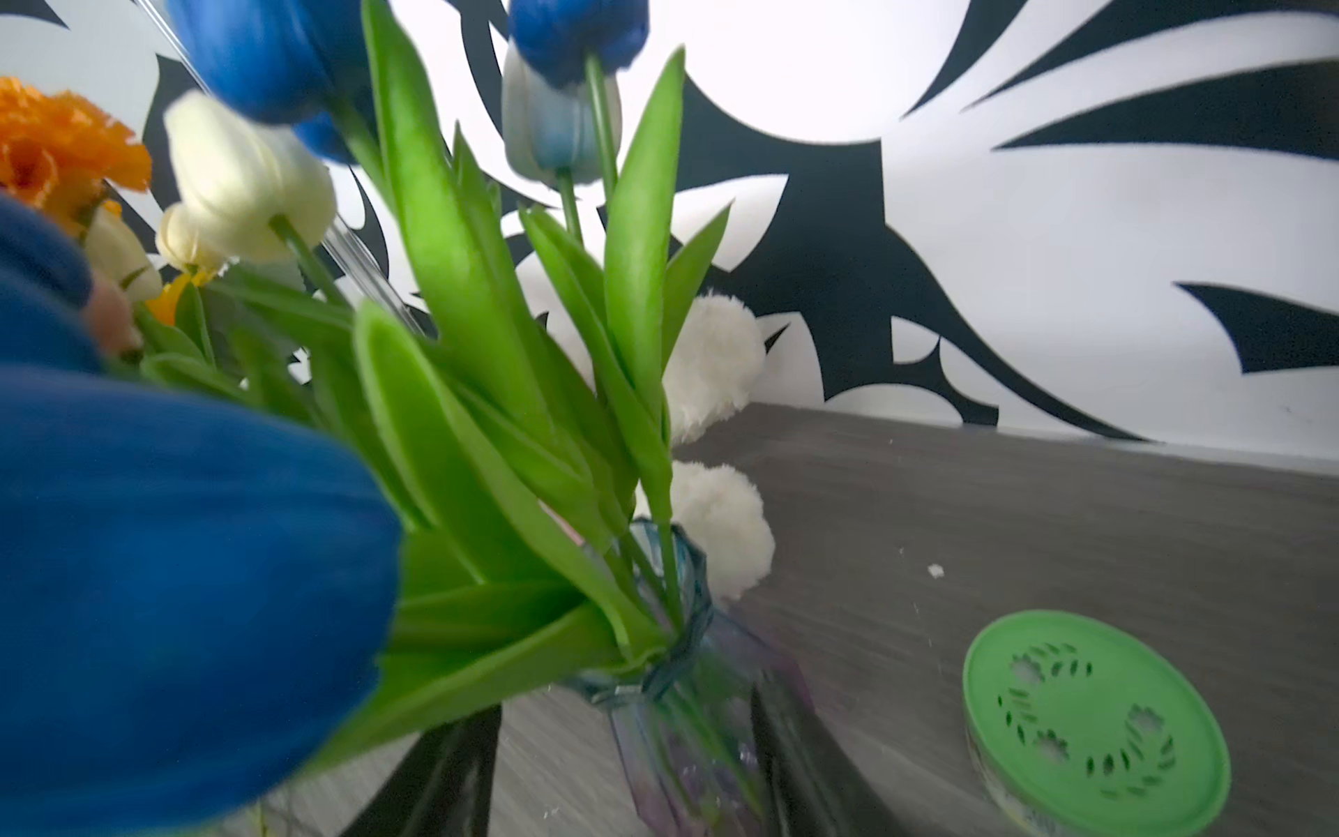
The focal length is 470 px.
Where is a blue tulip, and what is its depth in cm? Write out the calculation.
Position in the image: (560, 30)
Edge pixels: (516, 43), (644, 43)
Size in pixels = 644 - 516 = 128 px
True size ≈ 3.2 cm
Distance from the camera = focal length · true size / size in pixels = 470 · 3.2 / 128 = 11.8 cm
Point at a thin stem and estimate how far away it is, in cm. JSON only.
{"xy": [593, 59], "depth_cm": 11.8}
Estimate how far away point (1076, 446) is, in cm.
28.3
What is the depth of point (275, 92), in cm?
8.3
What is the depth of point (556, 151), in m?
0.14
